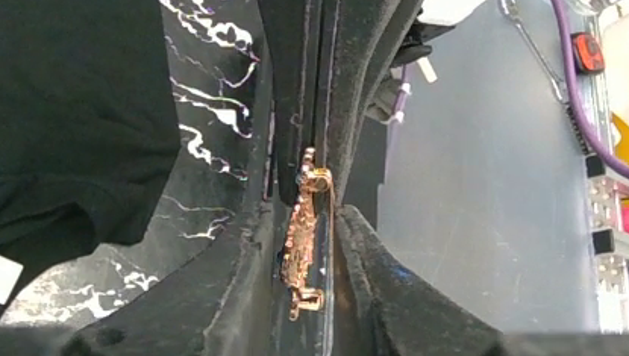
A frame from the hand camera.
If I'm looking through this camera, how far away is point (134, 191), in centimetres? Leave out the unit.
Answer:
43.9
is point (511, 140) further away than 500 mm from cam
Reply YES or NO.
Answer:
YES.
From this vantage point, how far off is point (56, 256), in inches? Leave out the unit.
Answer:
17.0
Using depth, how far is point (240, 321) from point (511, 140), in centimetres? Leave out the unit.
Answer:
76.4
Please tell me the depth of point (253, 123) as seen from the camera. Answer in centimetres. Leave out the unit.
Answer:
56.7
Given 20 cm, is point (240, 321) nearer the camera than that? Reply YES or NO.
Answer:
YES.
